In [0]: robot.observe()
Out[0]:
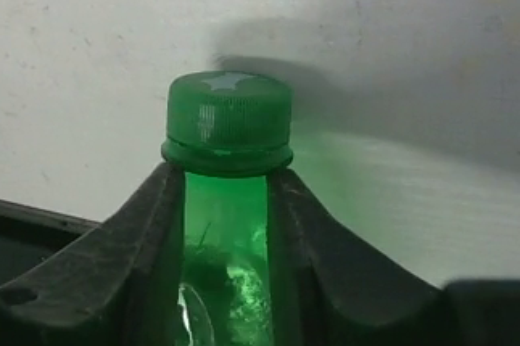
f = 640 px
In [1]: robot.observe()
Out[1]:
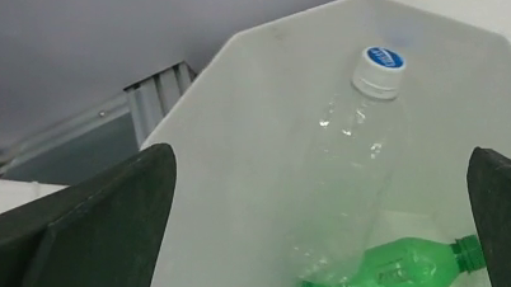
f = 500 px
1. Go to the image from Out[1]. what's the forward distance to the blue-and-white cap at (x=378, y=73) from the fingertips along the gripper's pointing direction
~153 millimetres
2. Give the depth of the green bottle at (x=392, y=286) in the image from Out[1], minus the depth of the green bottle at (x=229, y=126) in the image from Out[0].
276 millimetres
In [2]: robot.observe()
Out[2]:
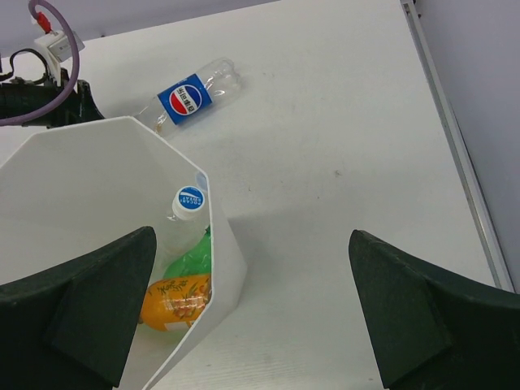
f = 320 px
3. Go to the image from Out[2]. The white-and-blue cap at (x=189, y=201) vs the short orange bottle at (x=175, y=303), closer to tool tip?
the white-and-blue cap
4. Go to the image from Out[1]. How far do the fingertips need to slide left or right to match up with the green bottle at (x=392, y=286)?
right: 53 millimetres
